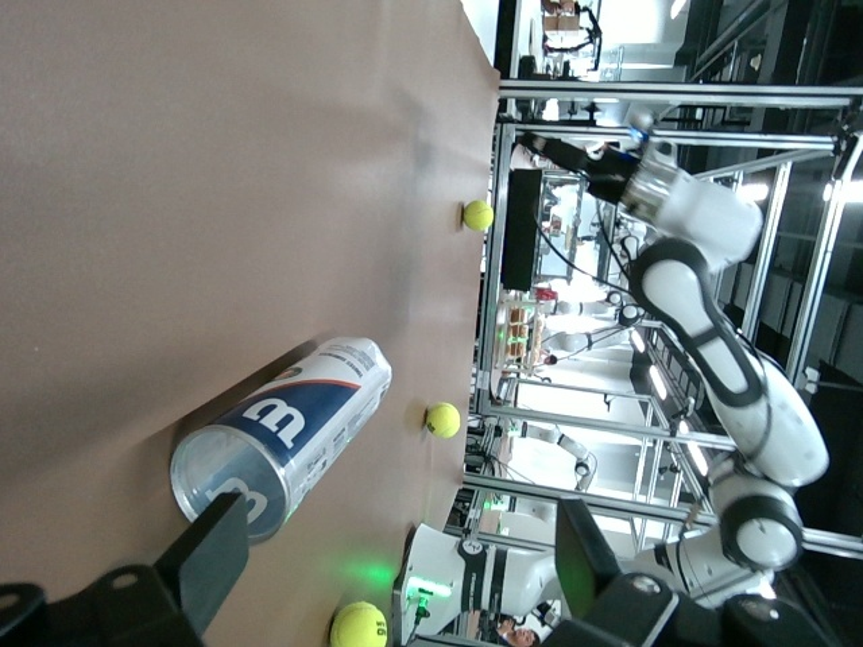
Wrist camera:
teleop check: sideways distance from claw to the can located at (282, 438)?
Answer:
8.3 centimetres left
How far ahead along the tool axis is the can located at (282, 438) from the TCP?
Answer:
15.2 centimetres
